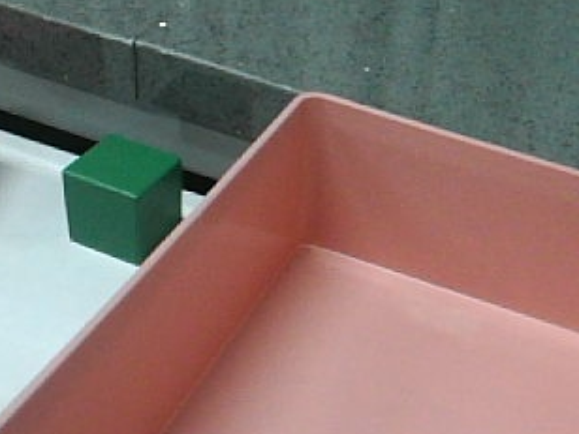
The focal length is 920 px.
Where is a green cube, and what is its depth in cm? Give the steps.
Pixel: (126, 185)
Edge pixels: (102, 250), (139, 143)
Span in pixels = sqrt((139 - 102)**2 + (250 - 143)**2) = 113 px
Real span ~ 6.5 cm
Depth = focal length * real span / span in pixels = 920 * 6.5 / 113 = 52.9 cm
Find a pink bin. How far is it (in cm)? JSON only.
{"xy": [476, 322], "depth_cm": 53.4}
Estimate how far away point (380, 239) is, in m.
0.55
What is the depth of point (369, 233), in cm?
54.6
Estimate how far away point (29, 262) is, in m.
0.53
